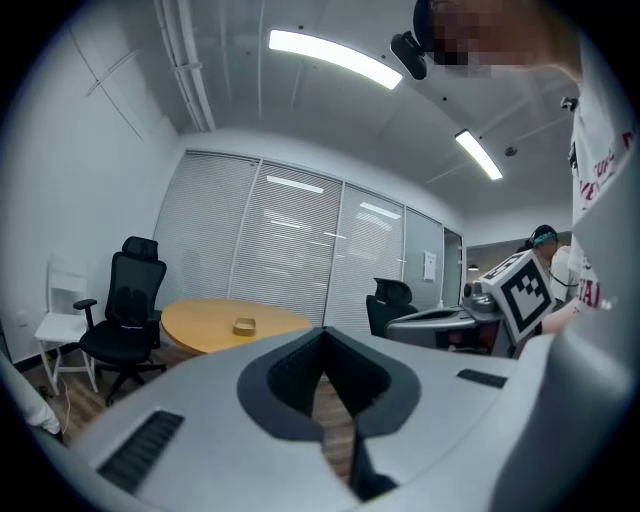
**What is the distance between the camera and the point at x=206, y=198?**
1.31 m.

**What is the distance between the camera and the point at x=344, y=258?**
1.72 m.

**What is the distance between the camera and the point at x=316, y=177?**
1.69 m.

